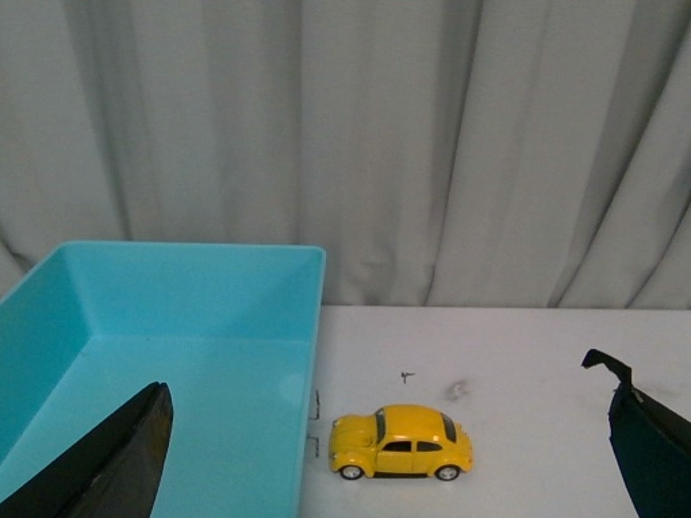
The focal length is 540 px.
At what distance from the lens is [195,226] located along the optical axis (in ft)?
1.668

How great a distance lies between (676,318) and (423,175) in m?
0.329

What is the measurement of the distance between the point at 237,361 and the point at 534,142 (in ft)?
1.058

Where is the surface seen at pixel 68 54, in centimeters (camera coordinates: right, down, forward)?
(-21.4, -15.8, 41.2)

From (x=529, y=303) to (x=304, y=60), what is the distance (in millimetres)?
345

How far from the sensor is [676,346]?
21.16 inches

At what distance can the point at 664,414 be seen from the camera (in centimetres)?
8.8

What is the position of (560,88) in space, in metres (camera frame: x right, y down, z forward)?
(0.170, -0.135, 0.433)

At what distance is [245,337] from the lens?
0.515 m

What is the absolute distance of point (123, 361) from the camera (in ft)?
1.587

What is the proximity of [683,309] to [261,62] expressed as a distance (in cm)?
51.0

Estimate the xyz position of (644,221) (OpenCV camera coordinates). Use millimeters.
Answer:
(282, -36, 515)

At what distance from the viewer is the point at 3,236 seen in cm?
52.4

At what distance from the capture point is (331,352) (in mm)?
513

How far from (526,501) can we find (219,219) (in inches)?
13.63

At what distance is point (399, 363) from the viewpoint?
501 millimetres

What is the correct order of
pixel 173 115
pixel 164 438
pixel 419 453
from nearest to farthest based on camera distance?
pixel 164 438, pixel 419 453, pixel 173 115

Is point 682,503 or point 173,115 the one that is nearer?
point 682,503

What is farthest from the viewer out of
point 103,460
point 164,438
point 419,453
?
point 419,453

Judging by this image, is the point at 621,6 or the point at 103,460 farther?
the point at 621,6

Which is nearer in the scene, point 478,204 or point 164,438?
point 164,438

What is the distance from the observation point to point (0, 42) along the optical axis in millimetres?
411

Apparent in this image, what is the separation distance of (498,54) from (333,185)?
0.559 feet
